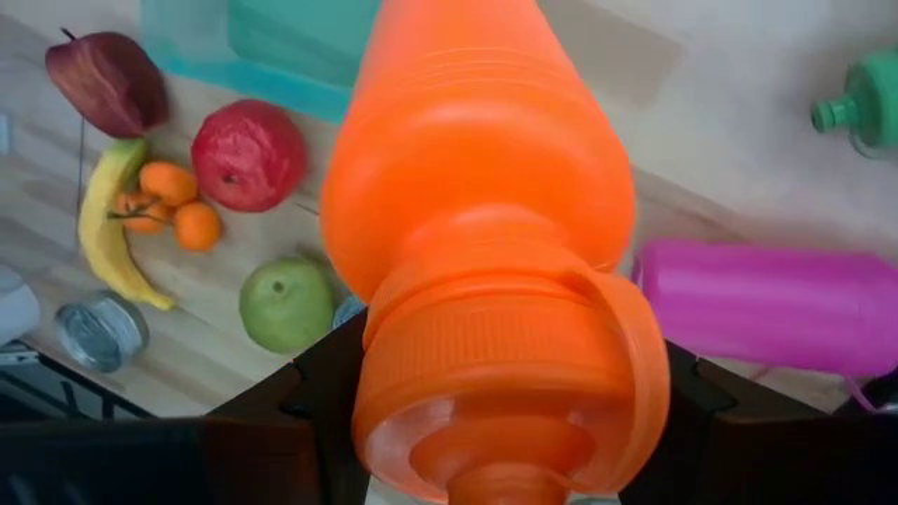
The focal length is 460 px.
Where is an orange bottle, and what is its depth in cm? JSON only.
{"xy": [512, 400], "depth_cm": 5.5}
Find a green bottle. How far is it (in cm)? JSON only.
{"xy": [862, 111], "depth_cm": 23.1}
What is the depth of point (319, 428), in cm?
5.9
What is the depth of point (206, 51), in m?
0.334
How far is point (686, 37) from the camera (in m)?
0.271
